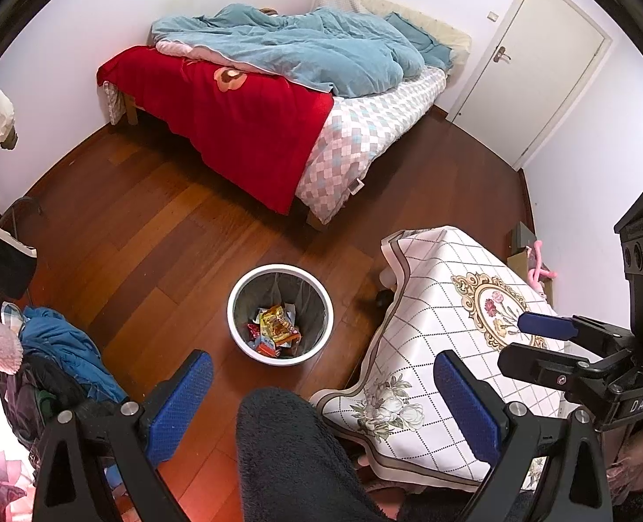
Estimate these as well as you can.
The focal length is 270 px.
Say the depth of the spot at pixel (x=251, y=218). Give it in m. -> The camera is separated from the spot at pixel (x=251, y=218) by 1.012m.
Where in the image do you see a fuzzy dark trouser leg, and how far from the camera (in m)? -> (x=293, y=462), 0.283m
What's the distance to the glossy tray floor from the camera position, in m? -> I'd need a view that shows the glossy tray floor, and this one doesn't.
Find a grey liner. Give the pixel, then the depth in m. -> (x=310, y=306), 0.688m
Find the reddish wooden floor. Give the pixel, then the depth in m. -> (x=153, y=248), 0.850m
